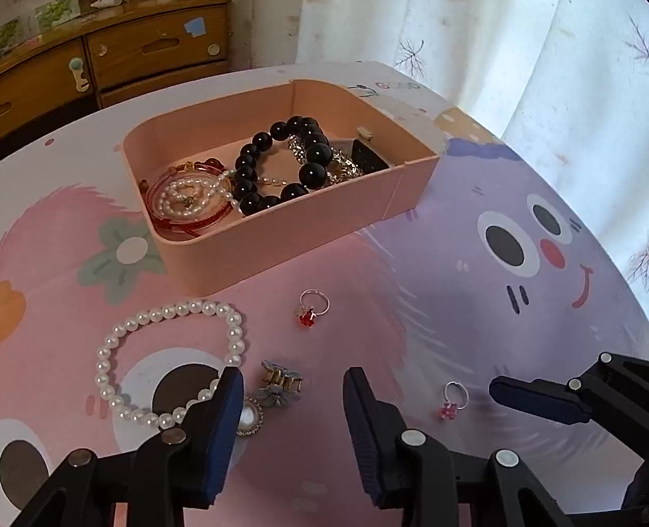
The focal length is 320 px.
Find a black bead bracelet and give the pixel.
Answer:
[284, 162]

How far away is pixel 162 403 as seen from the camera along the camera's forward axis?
12.5 cm

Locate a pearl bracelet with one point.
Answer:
(165,354)

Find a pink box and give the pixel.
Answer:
(290,239)

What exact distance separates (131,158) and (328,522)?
23.2cm

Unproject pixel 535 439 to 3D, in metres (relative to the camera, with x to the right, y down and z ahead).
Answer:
(0.132, 0.100, 0.142)

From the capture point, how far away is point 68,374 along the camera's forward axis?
12.0 centimetres

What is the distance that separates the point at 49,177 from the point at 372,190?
0.27 meters

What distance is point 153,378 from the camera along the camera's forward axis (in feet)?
0.43

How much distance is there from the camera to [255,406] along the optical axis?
0.13 m

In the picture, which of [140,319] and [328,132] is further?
[328,132]

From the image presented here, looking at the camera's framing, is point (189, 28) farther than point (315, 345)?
Yes

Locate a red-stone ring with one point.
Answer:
[313, 307]

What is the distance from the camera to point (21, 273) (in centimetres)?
14.5

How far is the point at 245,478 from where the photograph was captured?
113 mm

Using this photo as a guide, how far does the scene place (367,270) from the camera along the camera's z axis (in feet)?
0.62

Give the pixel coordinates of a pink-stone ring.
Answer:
(452, 402)

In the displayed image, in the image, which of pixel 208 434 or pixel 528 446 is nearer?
pixel 208 434

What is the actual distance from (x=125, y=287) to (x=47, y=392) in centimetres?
7.6

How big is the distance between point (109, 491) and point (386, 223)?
8.22 inches

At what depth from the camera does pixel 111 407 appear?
0.12 m

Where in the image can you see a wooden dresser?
(28,82)

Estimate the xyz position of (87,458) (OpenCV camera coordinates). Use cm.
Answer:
(-5.9, 4.8, 5.3)
